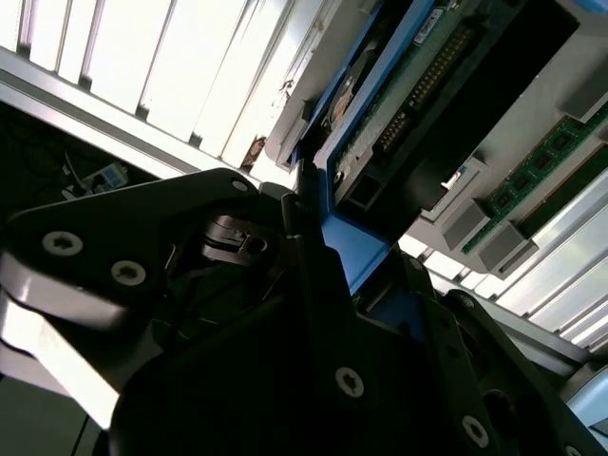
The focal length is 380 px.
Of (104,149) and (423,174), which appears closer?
(423,174)

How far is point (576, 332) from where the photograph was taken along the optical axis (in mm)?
343

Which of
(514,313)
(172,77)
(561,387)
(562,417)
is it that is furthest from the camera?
(561,387)

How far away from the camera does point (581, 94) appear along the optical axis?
223 mm

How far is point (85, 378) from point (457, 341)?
0.262 feet

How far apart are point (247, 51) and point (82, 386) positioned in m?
0.220

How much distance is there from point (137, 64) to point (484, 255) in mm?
281

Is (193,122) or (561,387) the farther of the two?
(561,387)

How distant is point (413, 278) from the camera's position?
0.393 ft

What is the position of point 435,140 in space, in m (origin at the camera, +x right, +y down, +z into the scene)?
(0.036, -0.023, 0.102)

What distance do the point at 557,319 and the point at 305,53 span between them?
31.6 cm

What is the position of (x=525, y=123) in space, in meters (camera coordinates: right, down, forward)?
(0.144, -0.066, 0.240)

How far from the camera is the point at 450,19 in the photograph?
3.98 inches

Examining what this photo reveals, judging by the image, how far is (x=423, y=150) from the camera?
104 mm

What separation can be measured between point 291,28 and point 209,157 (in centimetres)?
10.3

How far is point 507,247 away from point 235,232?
23.2 centimetres

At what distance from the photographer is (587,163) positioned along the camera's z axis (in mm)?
249

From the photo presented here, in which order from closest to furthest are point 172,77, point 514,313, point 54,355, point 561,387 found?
point 54,355 < point 172,77 < point 514,313 < point 561,387

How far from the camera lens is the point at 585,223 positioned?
285 mm

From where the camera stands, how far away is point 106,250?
7.0cm

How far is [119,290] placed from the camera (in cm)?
6.5

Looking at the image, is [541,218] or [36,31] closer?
[36,31]

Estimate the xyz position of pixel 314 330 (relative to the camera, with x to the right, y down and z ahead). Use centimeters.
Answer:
(0.2, 2.0, 7.2)
